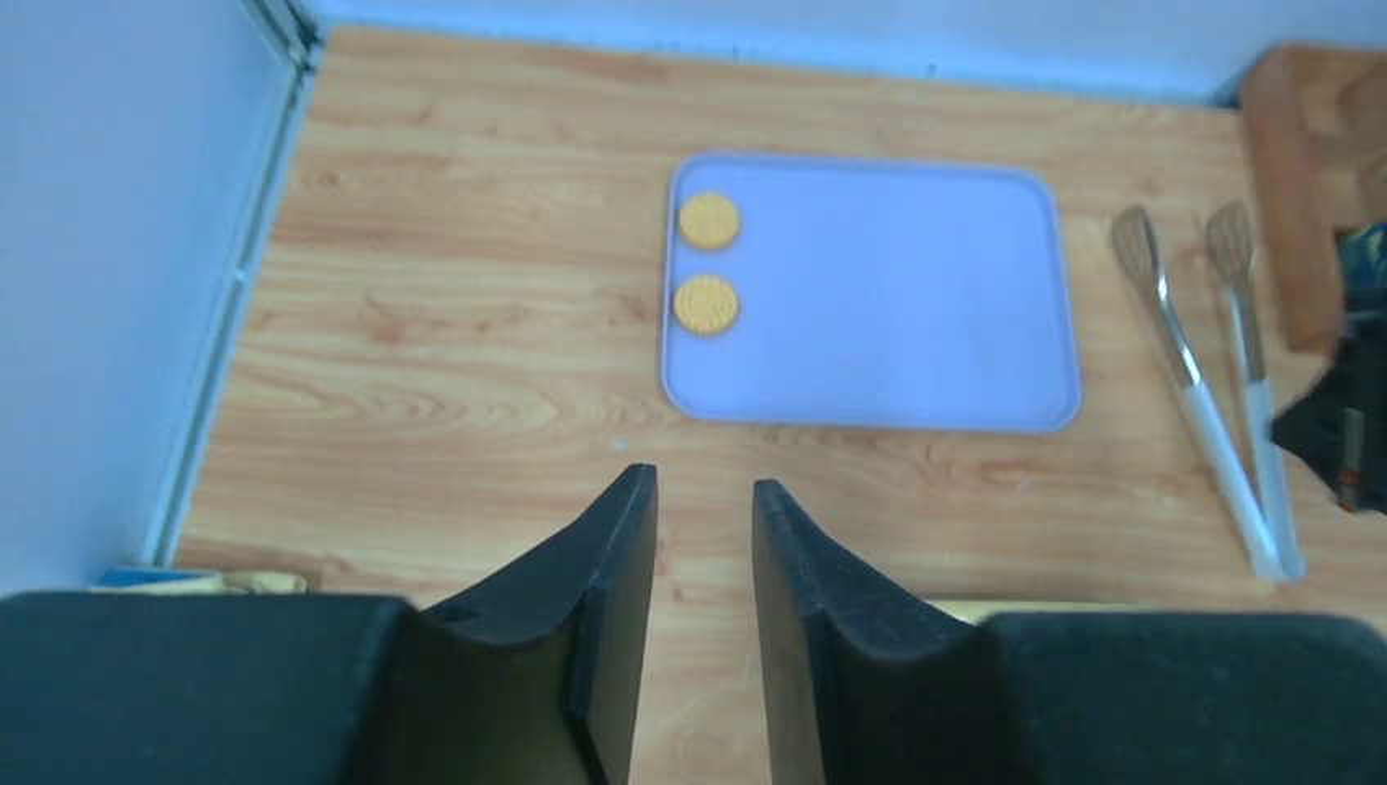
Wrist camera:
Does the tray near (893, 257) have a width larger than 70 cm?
No

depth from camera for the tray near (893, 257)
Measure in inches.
21.7 in

